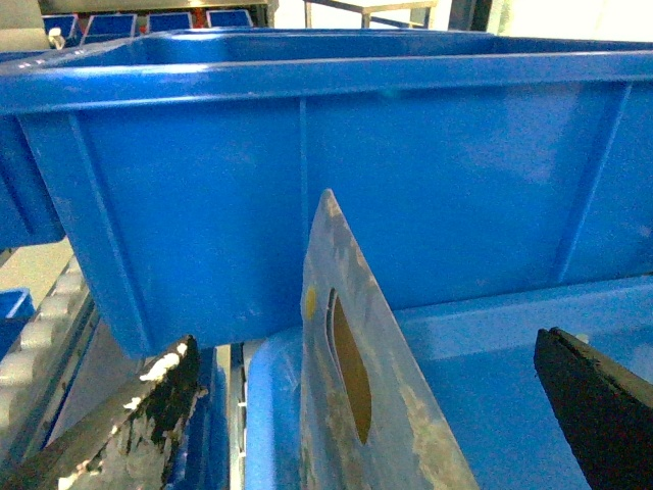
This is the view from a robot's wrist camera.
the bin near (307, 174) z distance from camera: 21.5 centimetres
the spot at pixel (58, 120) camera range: 17.3 centimetres
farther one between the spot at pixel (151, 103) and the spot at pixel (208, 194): the spot at pixel (208, 194)
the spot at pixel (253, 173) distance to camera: 20.7 centimetres
